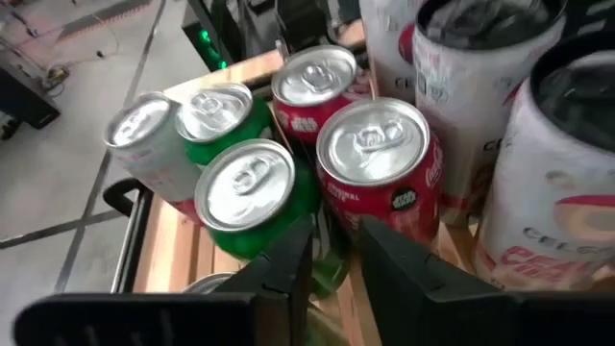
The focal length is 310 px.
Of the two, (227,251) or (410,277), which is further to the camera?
(227,251)

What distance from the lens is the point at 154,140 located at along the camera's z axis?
8.44 inches

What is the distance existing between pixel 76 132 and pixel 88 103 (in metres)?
0.387

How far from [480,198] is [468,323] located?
0.169 metres

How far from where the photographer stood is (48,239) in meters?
1.990

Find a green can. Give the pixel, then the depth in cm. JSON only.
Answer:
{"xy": [252, 196], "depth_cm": 15.4}

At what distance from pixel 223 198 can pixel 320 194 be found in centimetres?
5.0

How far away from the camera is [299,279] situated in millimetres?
66

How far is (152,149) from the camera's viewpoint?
21.6cm

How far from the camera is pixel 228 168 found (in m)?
0.167

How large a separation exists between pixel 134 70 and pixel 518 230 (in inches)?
139.29

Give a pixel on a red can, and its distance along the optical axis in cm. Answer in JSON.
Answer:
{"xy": [381, 164], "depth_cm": 13.8}

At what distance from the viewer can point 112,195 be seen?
1.975ft

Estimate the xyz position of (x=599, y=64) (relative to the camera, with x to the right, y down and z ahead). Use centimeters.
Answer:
(9.1, -3.5, 9.7)

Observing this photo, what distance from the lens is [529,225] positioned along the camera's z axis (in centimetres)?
12.5

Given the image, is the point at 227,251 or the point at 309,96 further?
the point at 309,96

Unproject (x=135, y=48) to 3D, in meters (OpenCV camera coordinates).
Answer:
(-1.839, -1.346, 3.270)

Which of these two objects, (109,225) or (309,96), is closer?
(309,96)

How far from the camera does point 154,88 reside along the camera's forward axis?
2.688 m
